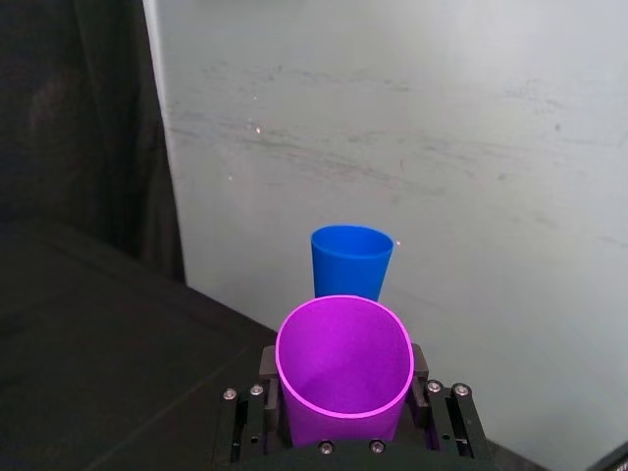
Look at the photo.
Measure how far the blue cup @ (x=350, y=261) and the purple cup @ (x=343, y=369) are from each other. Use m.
0.108m
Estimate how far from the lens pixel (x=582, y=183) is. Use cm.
46.0cm
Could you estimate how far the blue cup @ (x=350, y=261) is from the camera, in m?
0.269m
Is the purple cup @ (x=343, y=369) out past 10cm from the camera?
yes
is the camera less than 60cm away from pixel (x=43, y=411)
yes
